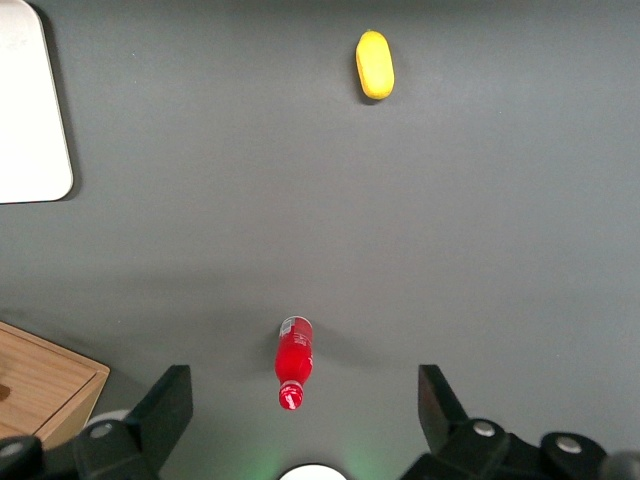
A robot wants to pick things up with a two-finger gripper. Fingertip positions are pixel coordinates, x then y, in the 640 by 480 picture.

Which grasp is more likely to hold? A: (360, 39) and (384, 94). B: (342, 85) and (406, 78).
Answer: B

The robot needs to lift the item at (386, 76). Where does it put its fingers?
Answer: [[349, 72], [395, 62]]

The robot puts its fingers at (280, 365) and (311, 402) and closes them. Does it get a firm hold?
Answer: Yes

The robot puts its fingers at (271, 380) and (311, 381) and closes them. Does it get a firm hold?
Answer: Yes

